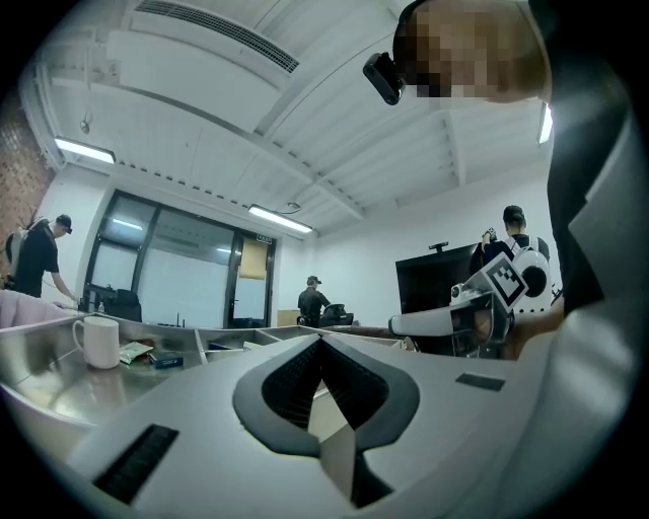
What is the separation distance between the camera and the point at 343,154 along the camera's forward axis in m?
1.794

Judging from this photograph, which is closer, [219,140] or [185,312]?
[219,140]

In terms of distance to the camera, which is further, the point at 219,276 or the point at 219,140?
the point at 219,276

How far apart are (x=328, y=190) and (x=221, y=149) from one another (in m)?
1.617

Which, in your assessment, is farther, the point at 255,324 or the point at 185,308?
the point at 255,324

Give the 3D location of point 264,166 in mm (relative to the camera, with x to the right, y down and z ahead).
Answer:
(-852, -1312, 1920)

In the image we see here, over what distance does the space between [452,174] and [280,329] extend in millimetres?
3045

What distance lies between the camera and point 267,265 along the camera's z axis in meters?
3.405

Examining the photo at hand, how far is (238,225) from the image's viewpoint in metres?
2.995

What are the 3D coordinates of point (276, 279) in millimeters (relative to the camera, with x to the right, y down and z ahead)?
(-1084, 483, 3391)

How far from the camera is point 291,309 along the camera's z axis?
10.997 feet

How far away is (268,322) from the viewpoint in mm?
3160

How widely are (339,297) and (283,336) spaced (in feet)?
8.518

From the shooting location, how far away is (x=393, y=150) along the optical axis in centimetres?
164.0

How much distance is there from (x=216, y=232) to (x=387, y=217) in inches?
134.84

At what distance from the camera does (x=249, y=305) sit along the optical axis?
2.954 m

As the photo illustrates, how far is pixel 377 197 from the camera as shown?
103.87 inches
